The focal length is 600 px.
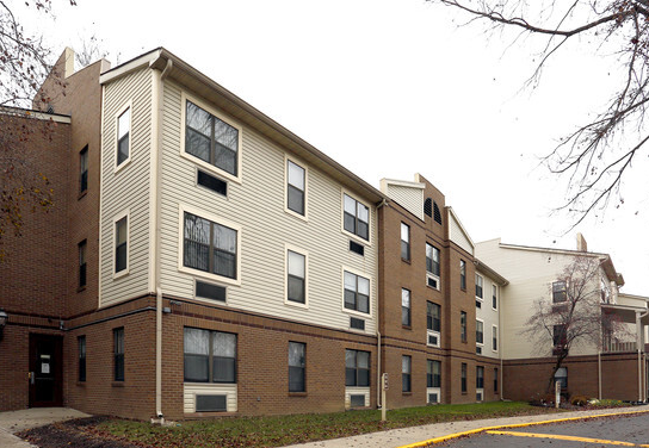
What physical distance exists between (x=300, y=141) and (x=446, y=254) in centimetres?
1503

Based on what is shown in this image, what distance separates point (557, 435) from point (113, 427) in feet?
36.1

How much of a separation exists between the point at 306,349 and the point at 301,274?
2.48 metres

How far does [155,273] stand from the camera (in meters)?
14.4

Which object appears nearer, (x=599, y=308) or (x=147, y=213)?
(x=147, y=213)

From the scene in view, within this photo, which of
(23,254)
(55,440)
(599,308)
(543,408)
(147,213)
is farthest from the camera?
(599,308)

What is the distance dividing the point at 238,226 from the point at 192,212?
6.07 feet

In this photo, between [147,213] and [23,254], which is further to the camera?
[23,254]

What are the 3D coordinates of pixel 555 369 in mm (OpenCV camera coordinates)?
(13419, 8497, 34867)

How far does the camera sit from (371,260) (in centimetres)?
2475

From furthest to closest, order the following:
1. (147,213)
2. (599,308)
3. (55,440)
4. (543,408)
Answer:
1. (599,308)
2. (543,408)
3. (147,213)
4. (55,440)

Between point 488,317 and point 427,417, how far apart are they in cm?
2182

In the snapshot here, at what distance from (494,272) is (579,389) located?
9404 millimetres

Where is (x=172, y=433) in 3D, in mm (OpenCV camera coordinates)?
(-3130, 4308, 12325)

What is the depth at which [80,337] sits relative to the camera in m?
17.5

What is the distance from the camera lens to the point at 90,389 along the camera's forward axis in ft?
53.4

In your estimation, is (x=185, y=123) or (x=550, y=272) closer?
(x=185, y=123)

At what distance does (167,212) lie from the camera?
1495cm

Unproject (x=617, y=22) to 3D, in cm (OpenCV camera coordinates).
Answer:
(324, -224, 673)

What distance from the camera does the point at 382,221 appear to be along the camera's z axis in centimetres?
2535

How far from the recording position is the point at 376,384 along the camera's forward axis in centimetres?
2357

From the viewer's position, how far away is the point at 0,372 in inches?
656

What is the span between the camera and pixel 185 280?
15171 millimetres
